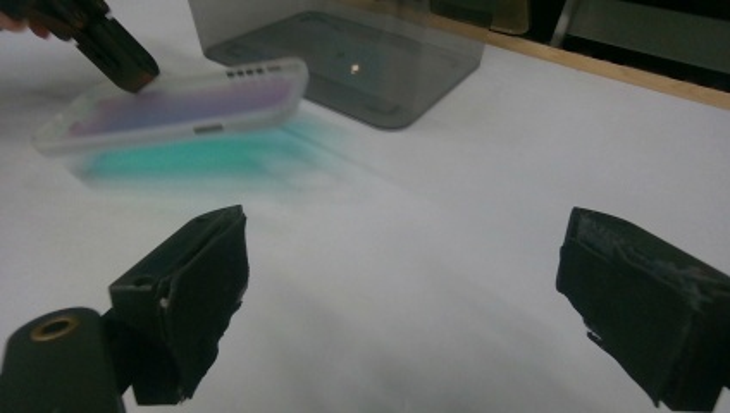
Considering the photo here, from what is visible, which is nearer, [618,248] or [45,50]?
[618,248]

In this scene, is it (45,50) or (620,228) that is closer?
(620,228)

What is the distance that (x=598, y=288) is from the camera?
0.257 feet

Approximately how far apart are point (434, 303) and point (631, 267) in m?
0.110

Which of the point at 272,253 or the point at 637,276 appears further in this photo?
the point at 272,253

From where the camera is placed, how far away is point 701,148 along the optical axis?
0.272m

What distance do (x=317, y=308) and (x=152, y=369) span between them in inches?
4.30

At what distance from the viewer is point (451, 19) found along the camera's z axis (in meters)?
0.258

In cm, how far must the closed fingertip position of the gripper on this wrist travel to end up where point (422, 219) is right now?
10.2

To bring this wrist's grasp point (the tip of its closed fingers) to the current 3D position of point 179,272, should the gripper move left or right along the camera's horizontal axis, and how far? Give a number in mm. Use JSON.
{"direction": "left", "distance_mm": 40}

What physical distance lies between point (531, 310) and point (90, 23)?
288mm

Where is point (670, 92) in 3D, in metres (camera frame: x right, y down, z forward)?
(0.276, -0.103, 0.335)

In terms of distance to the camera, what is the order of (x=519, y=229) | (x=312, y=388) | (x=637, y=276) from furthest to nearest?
(x=519, y=229), (x=312, y=388), (x=637, y=276)

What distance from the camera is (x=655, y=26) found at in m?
1.320

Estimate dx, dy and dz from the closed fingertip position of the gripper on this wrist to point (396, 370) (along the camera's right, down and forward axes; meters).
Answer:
(0.004, 0.060, 0.038)

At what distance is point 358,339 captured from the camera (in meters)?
0.160

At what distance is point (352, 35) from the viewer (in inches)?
9.44

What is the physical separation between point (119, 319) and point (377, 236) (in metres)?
0.149

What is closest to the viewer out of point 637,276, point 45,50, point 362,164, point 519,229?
point 637,276

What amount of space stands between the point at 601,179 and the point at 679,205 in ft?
0.146

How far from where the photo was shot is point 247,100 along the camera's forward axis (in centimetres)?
21.2

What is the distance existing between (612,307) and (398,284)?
11.2 cm

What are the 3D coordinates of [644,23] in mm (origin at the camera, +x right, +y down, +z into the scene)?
(1005, -655, 1331)

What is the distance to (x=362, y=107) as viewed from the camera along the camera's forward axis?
269 millimetres

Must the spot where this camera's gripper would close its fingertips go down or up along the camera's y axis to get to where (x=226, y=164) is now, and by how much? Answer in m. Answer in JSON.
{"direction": "up", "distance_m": 0.033}

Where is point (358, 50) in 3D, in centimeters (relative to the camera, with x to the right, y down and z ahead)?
(-0.4, -10.1, 24.4)

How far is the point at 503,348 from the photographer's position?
159mm
